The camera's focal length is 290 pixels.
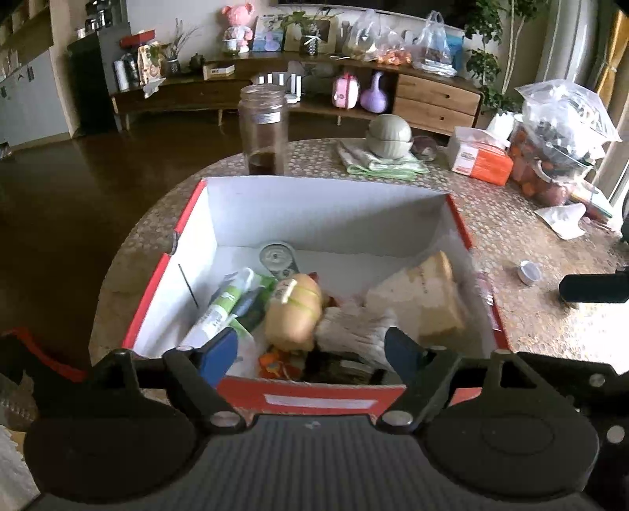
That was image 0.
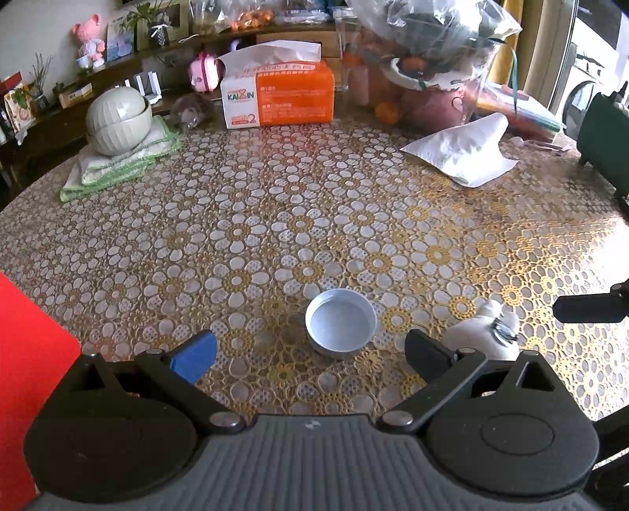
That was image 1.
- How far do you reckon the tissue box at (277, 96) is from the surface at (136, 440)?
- About 33.7 cm
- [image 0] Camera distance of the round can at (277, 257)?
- About 35.0 cm
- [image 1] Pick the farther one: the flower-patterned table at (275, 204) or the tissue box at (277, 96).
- The tissue box
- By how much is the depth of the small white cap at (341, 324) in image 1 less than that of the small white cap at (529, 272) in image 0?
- 19.7 cm
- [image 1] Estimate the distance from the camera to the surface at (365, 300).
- About 17.0 cm
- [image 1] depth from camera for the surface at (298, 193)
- About 25.0 cm
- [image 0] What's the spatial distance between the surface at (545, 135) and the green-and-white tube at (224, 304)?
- About 65.0 cm
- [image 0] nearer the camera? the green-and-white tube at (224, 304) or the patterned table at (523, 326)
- The green-and-white tube
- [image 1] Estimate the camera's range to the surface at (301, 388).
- About 15.0 cm
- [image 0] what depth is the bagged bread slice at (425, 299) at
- About 24.2 cm
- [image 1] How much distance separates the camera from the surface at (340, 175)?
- About 26.6 cm
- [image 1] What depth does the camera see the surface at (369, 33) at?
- About 26.8 cm
